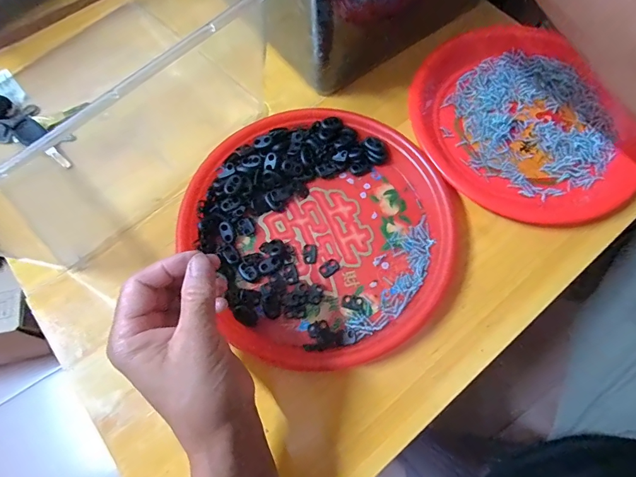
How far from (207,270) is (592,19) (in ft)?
0.907

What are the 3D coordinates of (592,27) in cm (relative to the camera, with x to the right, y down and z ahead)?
(16.5, -12.7, 22.9)

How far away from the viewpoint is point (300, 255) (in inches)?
13.55

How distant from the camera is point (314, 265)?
1.123 ft

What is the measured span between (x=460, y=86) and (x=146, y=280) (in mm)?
371

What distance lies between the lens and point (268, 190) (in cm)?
35.7

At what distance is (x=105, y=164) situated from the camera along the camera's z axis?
0.366 metres

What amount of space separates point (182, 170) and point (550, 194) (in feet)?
1.174

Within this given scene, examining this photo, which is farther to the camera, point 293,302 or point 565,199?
point 565,199

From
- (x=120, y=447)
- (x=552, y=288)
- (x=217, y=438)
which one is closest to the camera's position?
(x=217, y=438)

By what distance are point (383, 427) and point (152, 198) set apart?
29.3 cm

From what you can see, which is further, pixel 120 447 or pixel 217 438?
pixel 120 447

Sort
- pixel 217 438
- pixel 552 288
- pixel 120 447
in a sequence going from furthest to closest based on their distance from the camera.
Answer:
pixel 552 288 > pixel 120 447 > pixel 217 438

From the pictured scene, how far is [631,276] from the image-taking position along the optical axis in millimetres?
448

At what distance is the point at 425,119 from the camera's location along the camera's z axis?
38.5 centimetres

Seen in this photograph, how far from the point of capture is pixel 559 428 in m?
0.422

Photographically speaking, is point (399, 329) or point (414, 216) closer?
point (399, 329)

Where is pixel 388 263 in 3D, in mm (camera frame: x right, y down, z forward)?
(64, 22, 343)

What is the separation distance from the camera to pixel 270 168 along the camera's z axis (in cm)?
35.9

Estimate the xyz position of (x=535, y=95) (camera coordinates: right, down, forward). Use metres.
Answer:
(0.232, -0.153, 0.407)

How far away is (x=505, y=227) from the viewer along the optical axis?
35.9 cm

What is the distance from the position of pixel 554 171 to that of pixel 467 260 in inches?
5.24

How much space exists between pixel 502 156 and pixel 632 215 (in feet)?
0.437
